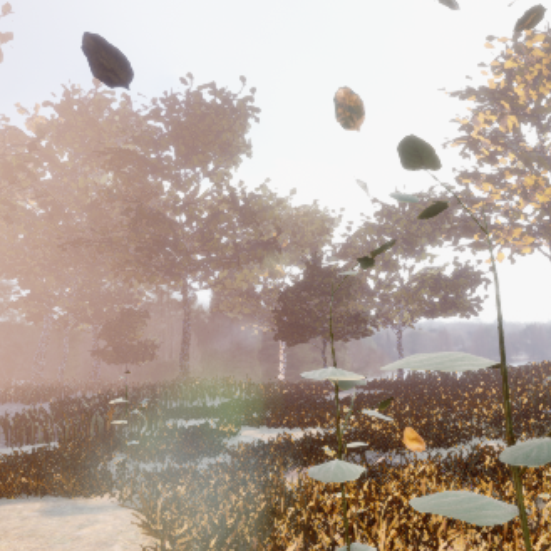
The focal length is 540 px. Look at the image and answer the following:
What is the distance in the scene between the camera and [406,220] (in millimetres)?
52701

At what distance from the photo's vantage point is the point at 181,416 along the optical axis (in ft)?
79.1

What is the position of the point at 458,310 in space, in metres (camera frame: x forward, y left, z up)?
(50.31, -16.96, -3.41)

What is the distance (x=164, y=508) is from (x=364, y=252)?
150 ft

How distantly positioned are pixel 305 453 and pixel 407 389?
60.6 feet

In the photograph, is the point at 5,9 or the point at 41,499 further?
the point at 5,9

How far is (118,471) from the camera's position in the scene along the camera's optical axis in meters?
12.3

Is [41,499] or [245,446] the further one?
[245,446]

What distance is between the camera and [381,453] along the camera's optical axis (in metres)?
13.4

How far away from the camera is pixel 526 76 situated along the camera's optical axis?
49.7m

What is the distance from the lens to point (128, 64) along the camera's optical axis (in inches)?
137

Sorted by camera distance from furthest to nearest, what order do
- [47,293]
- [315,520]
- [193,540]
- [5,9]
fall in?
[47,293] → [5,9] → [315,520] → [193,540]

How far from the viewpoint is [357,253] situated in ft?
180

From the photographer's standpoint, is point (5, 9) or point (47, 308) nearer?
point (5, 9)

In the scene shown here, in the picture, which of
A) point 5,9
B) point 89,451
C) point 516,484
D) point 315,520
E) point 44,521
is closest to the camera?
point 516,484

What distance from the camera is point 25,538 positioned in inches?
301

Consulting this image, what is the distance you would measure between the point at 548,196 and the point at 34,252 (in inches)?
2160

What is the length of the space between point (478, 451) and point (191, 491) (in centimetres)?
632

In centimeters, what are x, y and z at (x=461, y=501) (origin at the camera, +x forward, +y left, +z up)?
(231, -80, -98)

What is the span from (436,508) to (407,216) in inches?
2147

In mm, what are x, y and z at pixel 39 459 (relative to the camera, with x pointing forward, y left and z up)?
(12605, 5692, -4458)

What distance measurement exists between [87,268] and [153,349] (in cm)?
1534

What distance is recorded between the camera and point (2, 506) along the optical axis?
377 inches
